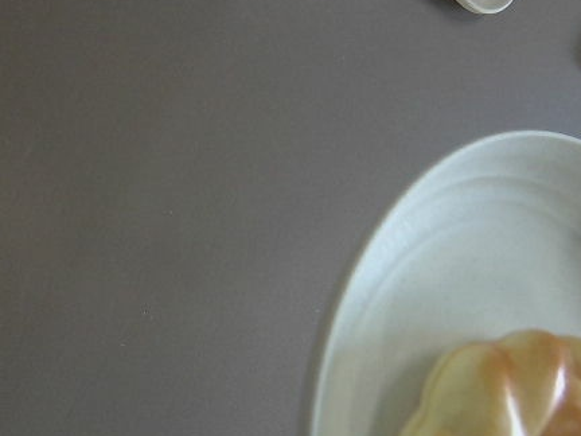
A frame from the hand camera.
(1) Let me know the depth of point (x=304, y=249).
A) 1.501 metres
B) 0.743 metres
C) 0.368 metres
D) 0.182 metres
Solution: C
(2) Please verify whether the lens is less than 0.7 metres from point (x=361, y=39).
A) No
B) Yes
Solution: B
